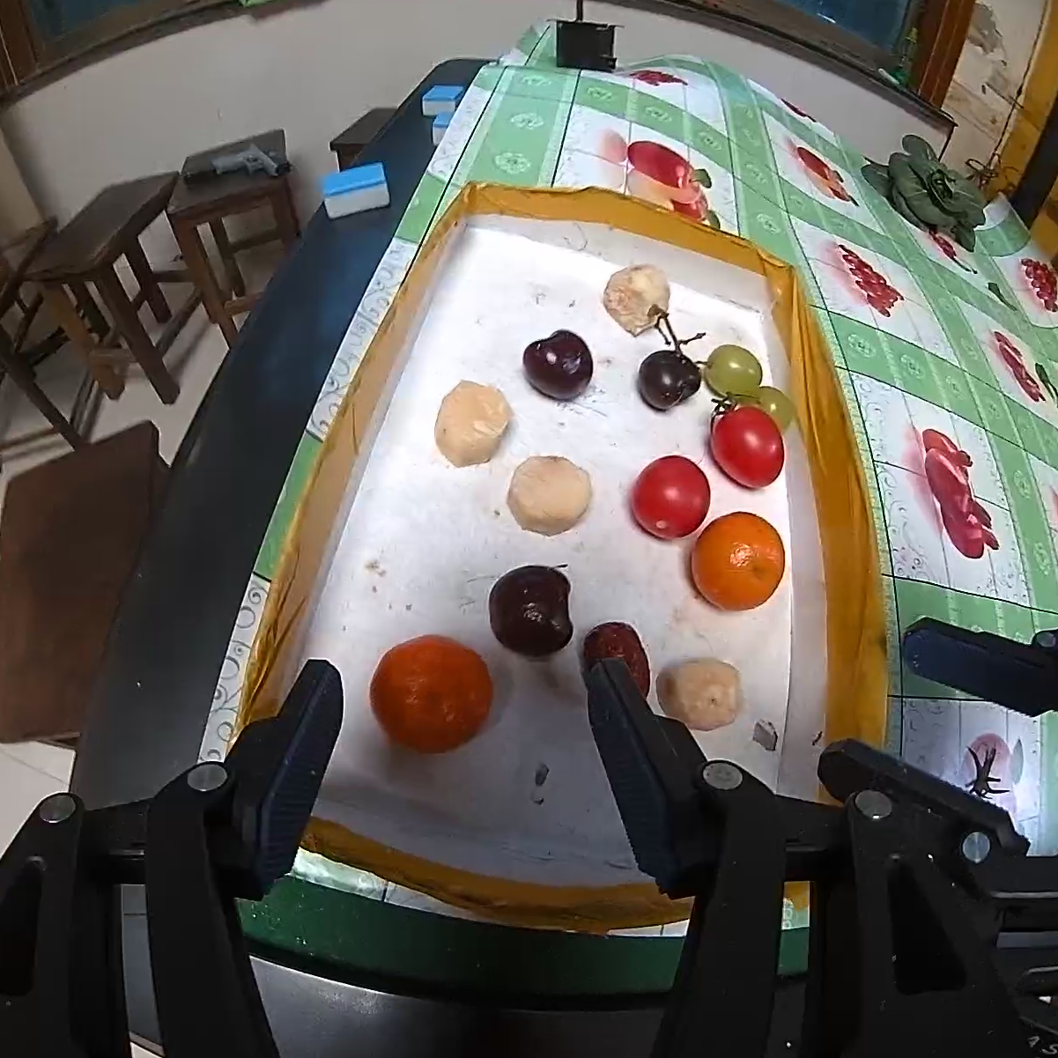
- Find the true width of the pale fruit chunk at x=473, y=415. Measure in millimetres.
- 25 millimetres, roughly.
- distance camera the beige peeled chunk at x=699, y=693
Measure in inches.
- It's 6.2 inches away.
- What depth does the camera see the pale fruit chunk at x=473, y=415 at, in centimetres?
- I'd estimate 19.7 centimetres.
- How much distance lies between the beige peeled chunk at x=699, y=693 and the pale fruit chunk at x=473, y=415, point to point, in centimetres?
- approx 12.6 centimetres
